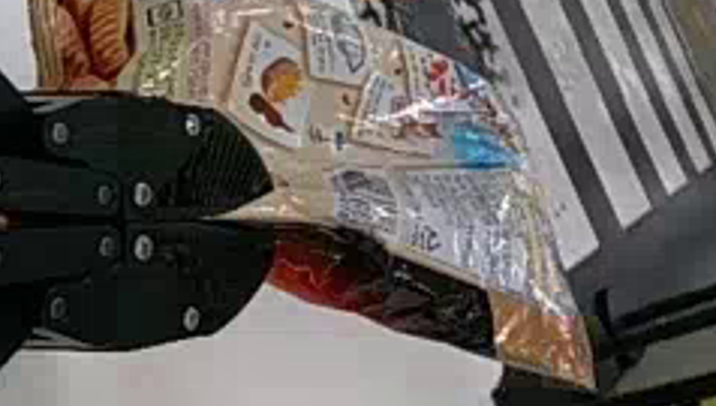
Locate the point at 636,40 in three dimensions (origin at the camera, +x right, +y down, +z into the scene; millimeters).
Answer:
(1945, -1148, 4339)

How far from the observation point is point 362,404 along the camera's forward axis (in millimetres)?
411

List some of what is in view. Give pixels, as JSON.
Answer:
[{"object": "beige snack bag", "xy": [356, 109]}]

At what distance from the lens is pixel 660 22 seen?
520.2 cm

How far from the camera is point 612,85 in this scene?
3.558 m

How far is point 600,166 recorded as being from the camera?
116.62 inches

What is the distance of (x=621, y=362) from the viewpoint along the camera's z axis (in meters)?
2.298

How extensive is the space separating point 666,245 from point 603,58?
3.774 feet

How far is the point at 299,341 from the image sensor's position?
0.397m

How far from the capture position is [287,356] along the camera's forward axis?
1.271 feet

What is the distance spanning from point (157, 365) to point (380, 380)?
0.494 feet

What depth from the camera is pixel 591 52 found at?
3.491 metres

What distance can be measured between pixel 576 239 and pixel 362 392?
2.222 meters

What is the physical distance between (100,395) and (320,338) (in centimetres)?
13.2

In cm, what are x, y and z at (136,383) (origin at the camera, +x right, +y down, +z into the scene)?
(-10.0, 8.4, 32.4)
